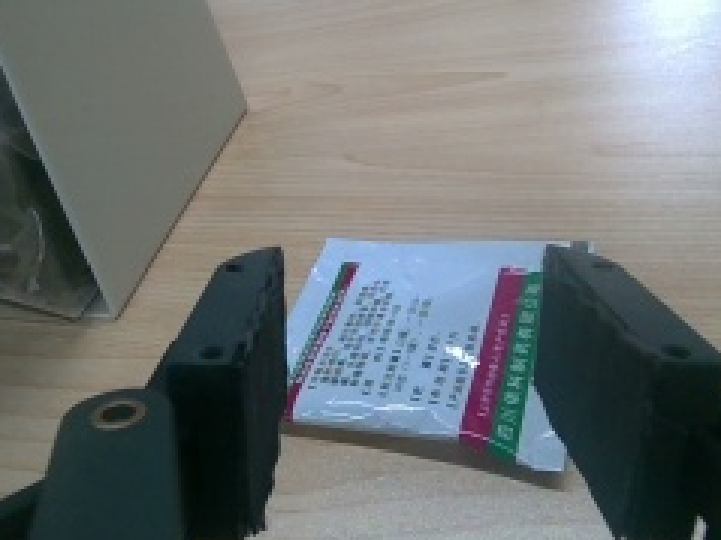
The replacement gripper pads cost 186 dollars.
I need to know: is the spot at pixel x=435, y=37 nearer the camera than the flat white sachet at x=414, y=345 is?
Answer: no
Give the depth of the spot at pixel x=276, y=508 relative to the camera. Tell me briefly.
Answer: It's about 16.3 cm away.
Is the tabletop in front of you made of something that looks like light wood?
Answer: Yes, the tabletop has a light wood look.
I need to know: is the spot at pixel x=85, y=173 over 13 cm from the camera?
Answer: yes
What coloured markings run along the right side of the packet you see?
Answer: A magenta stripe and a green stripe run side by side there, with pale writing on them.
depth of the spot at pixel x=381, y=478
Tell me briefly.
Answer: That's 16.2 cm.
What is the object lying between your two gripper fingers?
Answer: It is a flat, shiny packet with printing on it.
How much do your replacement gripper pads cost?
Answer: They cost 186 dollars.
